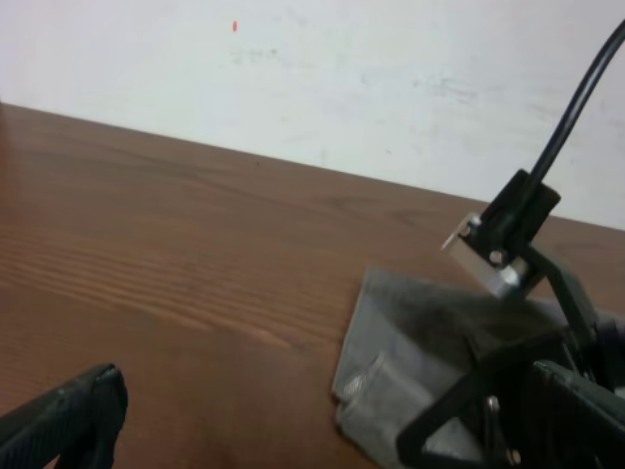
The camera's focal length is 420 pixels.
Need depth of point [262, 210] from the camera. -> It's roughly 48.7 cm from the lens.
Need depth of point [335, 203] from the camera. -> It's roughly 52.6 cm from the lens.
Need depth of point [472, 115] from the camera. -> It's roughly 53.8 cm from the lens.
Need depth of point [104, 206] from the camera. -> It's roughly 44.7 cm from the lens.
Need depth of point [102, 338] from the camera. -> It's roughly 30.3 cm from the lens.
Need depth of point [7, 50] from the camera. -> It's roughly 59.3 cm from the lens.
